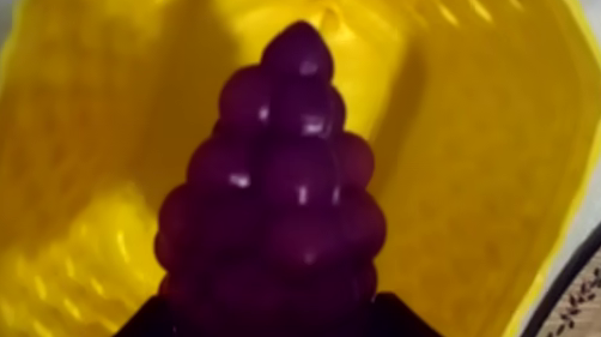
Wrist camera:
[request] What depth does the camera see the basket at (529, 109) at, in cm? Roughly is fine. Leave out the unit.
[reply] 16
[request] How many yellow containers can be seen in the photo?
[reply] Just one
[request] Can you tell if the spot at pixel (202, 277) is closer to the camera than the spot at pixel (365, 16)?
[reply] Yes
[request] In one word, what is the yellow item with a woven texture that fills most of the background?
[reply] Basket
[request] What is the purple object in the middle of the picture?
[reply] A bunch of grapes
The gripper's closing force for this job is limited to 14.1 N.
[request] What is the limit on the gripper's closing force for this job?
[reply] The gripper's closing force is limited to 14.1 N.
[request] How far is the spot at pixel (595, 253) from me, looking through this camera, in cm? Roughly is fine. Leave out the unit.
[reply] 26
